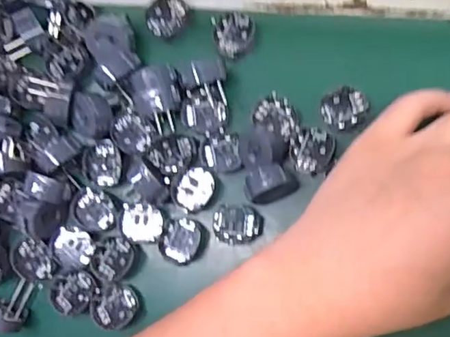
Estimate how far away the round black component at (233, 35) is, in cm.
33.7
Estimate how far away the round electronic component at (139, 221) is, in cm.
33.0
